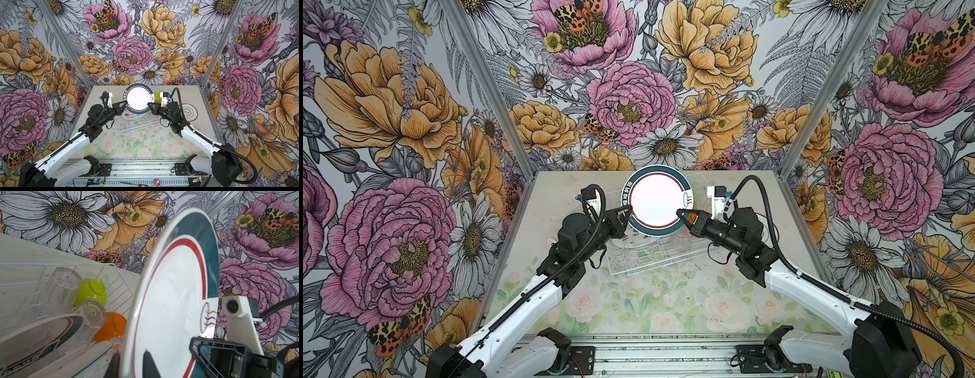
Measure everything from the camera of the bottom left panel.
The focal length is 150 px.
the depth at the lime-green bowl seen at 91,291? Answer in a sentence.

The camera sees the lime-green bowl seen at 91,291 at a depth of 41.4 centimeters.

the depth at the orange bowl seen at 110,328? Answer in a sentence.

The camera sees the orange bowl seen at 110,328 at a depth of 40.1 centimeters.

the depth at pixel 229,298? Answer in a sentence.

The camera sees pixel 229,298 at a depth of 26.9 centimeters.

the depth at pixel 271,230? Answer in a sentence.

The camera sees pixel 271,230 at a depth of 67.0 centimeters.

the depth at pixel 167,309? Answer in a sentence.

The camera sees pixel 167,309 at a depth of 15.6 centimeters.

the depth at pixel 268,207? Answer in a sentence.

The camera sees pixel 268,207 at a depth of 67.9 centimeters.

